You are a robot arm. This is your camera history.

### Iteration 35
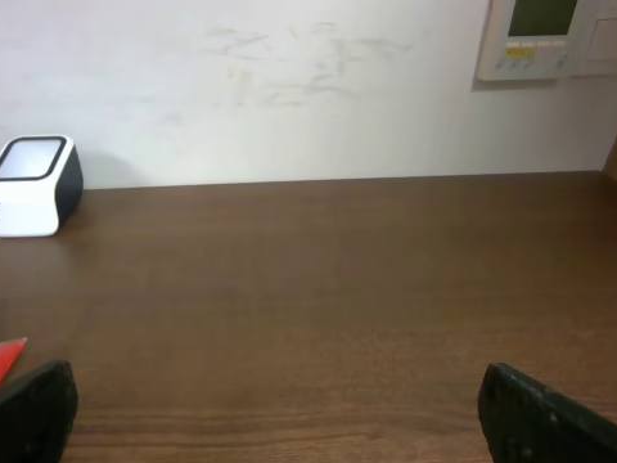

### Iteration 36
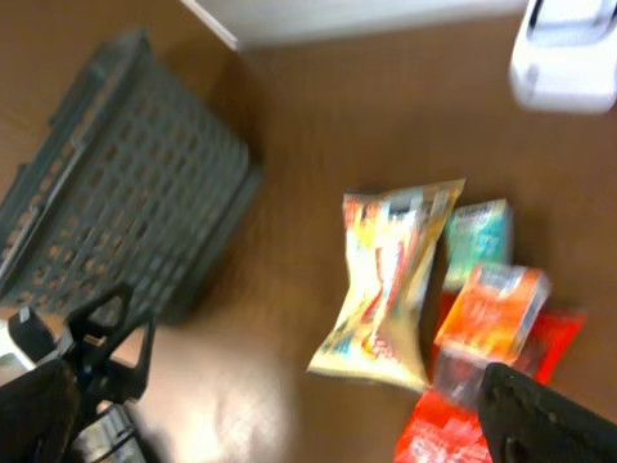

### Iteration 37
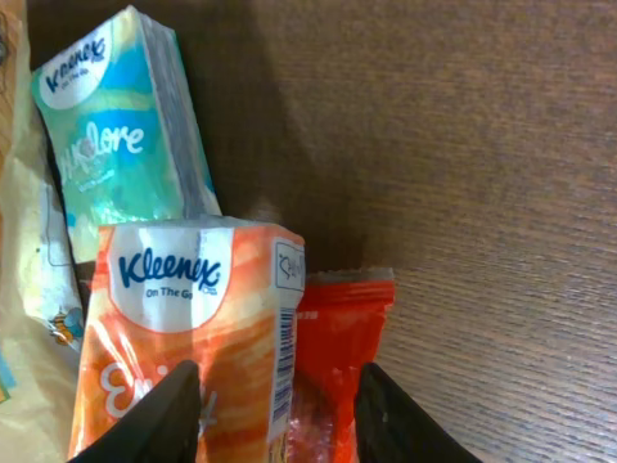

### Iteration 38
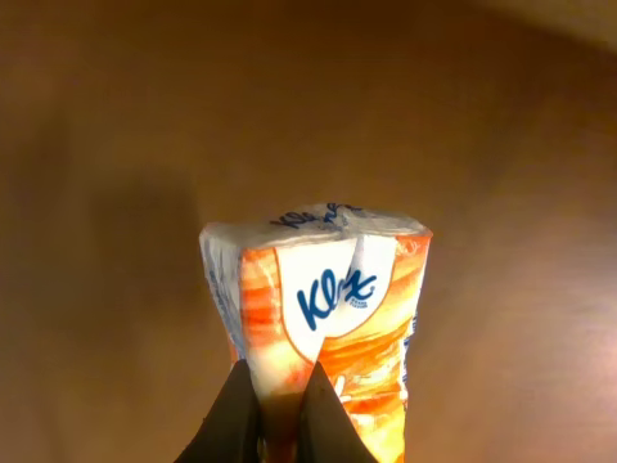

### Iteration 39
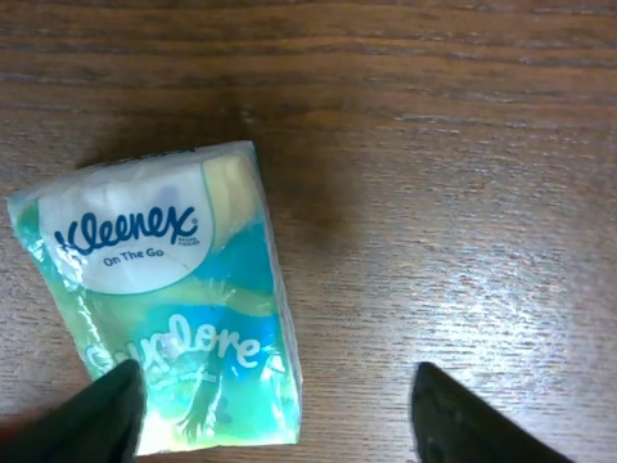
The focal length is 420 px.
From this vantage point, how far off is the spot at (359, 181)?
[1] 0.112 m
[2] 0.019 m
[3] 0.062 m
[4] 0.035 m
1

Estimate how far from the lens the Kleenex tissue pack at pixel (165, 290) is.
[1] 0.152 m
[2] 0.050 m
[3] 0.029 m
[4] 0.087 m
4

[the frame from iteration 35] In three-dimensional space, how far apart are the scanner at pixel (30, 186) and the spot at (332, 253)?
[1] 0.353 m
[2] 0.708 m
1

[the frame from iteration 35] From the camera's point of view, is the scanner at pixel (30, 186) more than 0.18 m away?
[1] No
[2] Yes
2

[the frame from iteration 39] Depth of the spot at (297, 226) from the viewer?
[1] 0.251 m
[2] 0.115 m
2

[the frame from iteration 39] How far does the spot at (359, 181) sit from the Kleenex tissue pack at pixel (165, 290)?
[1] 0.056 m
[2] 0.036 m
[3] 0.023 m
1

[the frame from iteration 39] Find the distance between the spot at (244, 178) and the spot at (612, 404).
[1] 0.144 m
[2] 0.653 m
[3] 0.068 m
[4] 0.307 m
1

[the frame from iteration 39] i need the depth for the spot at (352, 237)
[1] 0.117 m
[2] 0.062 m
1

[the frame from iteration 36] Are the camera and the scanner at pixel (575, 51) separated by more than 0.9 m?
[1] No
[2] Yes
1

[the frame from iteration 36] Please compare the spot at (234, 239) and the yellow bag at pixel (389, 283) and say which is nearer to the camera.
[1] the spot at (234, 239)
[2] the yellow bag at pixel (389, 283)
2

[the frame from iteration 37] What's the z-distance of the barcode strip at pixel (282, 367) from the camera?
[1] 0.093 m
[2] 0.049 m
1

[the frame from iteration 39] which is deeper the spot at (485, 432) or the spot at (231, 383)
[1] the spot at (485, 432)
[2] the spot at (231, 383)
2

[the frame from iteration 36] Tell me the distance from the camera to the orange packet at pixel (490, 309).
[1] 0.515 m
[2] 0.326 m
2

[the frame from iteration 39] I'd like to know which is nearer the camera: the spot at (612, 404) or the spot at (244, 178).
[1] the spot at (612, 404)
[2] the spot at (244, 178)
2

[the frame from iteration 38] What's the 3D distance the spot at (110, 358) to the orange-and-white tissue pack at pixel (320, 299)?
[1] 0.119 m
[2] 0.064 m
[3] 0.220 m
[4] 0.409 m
3

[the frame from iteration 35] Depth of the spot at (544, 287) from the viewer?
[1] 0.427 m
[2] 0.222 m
1

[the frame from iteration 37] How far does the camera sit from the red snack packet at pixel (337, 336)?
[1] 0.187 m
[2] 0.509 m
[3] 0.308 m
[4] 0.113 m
4

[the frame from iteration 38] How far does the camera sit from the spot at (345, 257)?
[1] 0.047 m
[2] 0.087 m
2

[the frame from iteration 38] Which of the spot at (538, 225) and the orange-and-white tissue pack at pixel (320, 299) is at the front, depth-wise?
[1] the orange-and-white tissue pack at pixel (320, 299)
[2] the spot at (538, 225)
1

